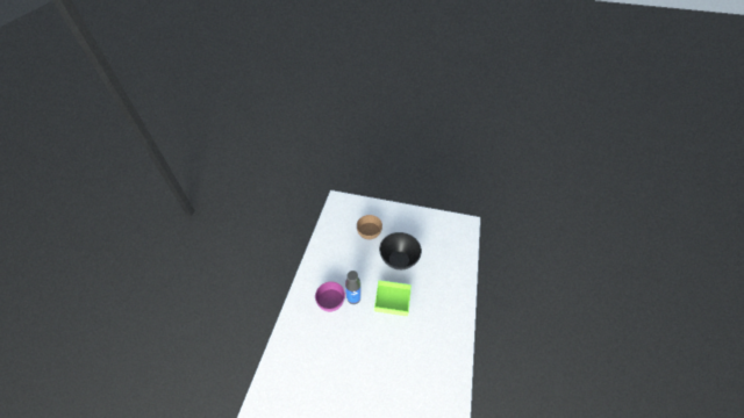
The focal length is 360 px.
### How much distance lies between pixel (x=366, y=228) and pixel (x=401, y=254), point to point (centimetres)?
Approximately 15.7 cm.

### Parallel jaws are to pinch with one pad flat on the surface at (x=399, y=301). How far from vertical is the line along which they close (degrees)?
Approximately 0 deg.

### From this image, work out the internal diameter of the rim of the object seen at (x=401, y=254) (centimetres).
Approximately 12.7 cm.

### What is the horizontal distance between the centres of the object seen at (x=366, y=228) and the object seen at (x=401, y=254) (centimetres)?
Approximately 14.9 cm.

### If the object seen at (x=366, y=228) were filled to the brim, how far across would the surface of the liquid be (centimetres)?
Approximately 8.7 cm.

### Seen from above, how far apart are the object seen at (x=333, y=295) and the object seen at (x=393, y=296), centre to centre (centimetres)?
Approximately 18.6 cm.

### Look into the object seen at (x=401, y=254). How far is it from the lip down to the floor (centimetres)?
Approximately 5.9 cm.

